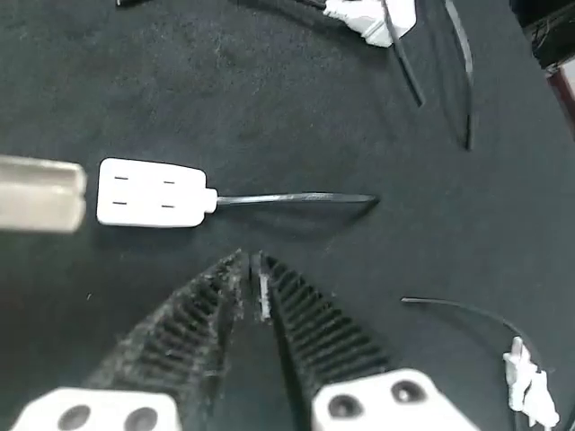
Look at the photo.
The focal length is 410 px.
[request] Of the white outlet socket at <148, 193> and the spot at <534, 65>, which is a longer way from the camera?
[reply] the spot at <534, 65>
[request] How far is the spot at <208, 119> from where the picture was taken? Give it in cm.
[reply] about 23.2 cm
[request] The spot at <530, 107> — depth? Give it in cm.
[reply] about 34.5 cm
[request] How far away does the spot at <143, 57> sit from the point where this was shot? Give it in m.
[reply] about 0.220 m
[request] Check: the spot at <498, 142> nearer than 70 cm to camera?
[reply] yes
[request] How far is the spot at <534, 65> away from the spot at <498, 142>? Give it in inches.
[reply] about 3.4 in
